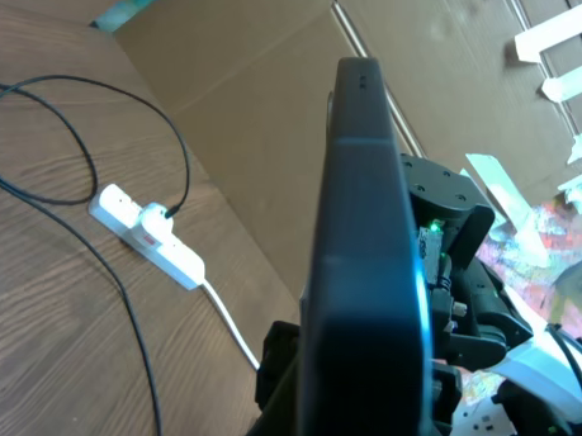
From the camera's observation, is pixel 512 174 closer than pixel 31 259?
No

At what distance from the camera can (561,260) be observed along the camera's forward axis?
91.3cm

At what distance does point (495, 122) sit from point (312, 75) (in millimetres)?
402

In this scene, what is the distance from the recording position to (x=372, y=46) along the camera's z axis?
838 mm

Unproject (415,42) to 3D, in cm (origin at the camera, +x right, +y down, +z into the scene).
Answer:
(25.4, -35.9, 82.1)

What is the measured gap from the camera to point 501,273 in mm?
944

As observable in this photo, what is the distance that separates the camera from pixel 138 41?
3.055 ft

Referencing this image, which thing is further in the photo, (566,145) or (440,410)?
(566,145)

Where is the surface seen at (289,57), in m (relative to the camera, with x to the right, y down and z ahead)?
(-0.001, -0.339, 0.876)

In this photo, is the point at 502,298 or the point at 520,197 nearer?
the point at 502,298

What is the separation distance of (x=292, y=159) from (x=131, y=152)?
34.0 centimetres

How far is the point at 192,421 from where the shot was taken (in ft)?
1.809

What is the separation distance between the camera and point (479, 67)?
0.813 metres

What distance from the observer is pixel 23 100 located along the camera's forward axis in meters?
0.600

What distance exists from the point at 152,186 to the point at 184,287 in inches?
7.77

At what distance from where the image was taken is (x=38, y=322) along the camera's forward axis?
1.476 ft

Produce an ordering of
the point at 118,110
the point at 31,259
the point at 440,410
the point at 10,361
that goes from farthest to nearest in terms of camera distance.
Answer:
the point at 118,110 > the point at 31,259 > the point at 10,361 > the point at 440,410

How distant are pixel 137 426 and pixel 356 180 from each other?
0.514m

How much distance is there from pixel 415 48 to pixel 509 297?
662 millimetres

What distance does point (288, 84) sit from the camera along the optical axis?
35.17 inches

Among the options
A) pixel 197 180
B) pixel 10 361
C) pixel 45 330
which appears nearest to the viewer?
pixel 10 361

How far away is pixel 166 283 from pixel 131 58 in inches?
22.08

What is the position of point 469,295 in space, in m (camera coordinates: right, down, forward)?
(0.123, 0.054, 0.273)
